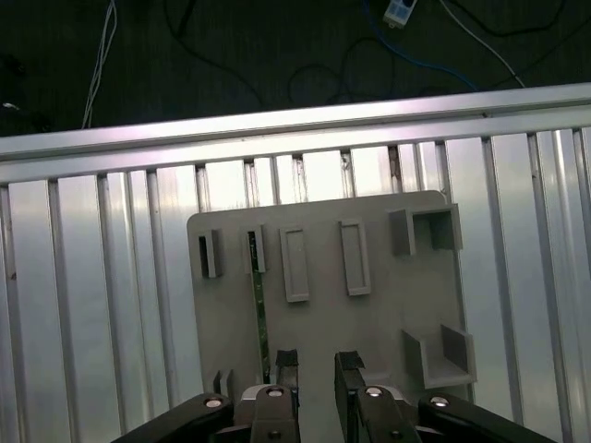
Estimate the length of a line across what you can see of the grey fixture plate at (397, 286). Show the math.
Real size ≈ 20.9 cm
Edges: (198, 333), (459, 307)
Size in the image = √((459 - 198)² + (333 - 307)²) = 262 px
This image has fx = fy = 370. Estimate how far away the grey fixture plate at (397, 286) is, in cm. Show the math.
Depth = focal length · real size / size in the image = 370 · 20.9 / 262 = 29.5 cm
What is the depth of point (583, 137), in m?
0.306
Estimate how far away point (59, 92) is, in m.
1.136
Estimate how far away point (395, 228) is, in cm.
28.0
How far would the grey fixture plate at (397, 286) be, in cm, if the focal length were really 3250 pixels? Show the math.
Depth = focal length · real size / size in the image = 3250 · 20.9 / 262 = 259.3 cm
